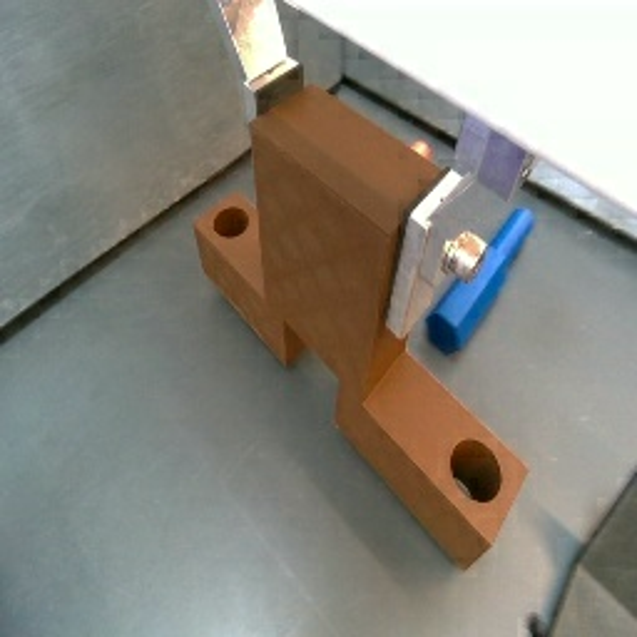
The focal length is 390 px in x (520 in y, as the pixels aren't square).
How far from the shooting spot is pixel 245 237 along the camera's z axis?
0.221 m

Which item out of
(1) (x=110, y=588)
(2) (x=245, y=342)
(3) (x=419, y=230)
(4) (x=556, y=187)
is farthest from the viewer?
(4) (x=556, y=187)

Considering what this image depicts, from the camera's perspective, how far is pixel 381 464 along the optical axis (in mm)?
178

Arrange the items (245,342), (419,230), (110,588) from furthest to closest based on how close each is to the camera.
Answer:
1. (245,342)
2. (110,588)
3. (419,230)

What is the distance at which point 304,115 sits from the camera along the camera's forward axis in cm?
14.4

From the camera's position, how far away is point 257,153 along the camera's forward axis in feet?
0.475

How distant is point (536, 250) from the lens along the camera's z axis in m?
0.258

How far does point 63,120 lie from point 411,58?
238mm

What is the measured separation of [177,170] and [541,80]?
0.256m

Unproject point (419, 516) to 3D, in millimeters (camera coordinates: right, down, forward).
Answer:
(46, 63, 167)

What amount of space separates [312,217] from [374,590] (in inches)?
4.62

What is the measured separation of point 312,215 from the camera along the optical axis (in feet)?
0.446

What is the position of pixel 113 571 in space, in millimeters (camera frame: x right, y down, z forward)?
(-85, 81, 166)

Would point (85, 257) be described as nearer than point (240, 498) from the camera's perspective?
No

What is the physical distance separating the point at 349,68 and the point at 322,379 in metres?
0.250

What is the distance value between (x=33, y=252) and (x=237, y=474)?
0.524 feet

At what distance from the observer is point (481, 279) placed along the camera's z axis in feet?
0.716

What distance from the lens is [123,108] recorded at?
10.00 inches

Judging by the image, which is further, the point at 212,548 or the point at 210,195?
the point at 210,195

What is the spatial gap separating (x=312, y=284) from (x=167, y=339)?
109mm

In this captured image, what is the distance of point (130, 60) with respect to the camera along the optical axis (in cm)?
25.6

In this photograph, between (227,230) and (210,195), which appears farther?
(210,195)

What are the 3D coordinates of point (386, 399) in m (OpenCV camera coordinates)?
(0.034, 0.026, 0.174)
